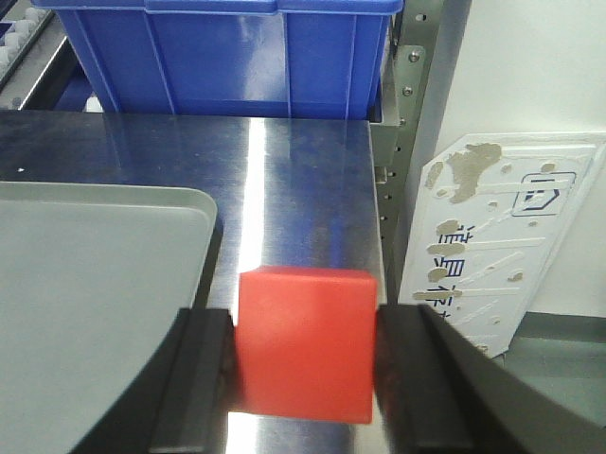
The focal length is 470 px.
* **the red block at x=306, y=319 physical width:** 0.03 m.
* **the shallow grey tray at x=101, y=262 vs the wide blue bin at x=299, y=59 farther:** The wide blue bin.
* **the wide blue bin at x=299, y=59 to the shallow grey tray at x=101, y=262 straight line:** 0.29 m.
